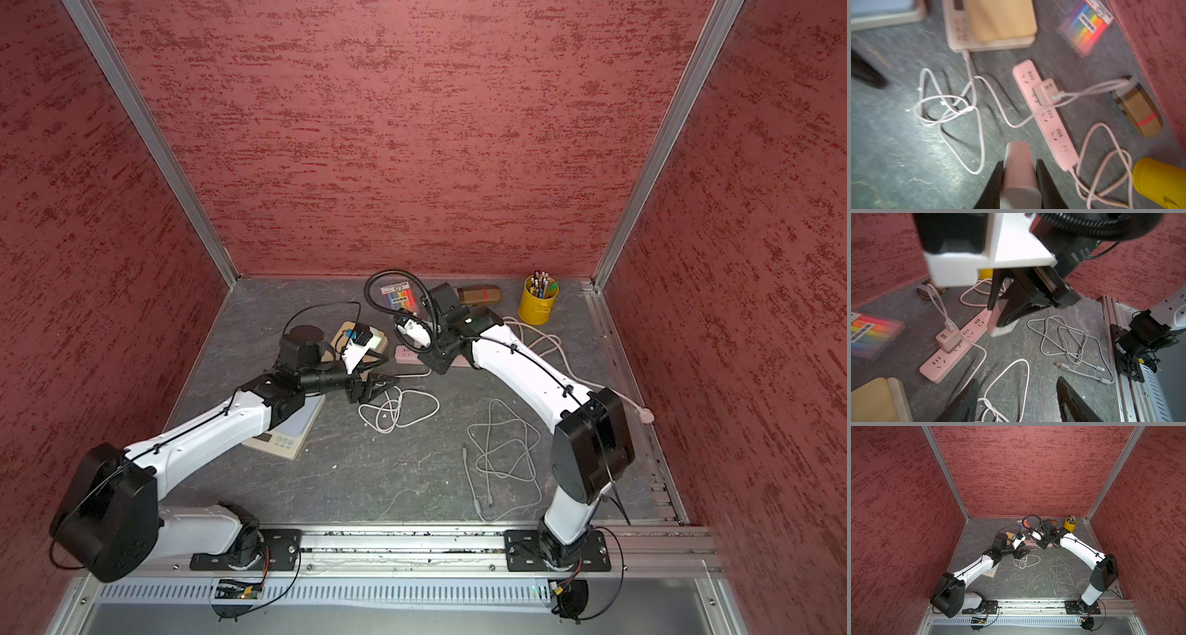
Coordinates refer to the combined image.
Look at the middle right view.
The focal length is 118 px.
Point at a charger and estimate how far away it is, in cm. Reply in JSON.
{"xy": [948, 339], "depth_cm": 23.9}
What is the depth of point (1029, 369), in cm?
30.4
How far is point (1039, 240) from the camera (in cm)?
10.3
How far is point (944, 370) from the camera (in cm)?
24.3
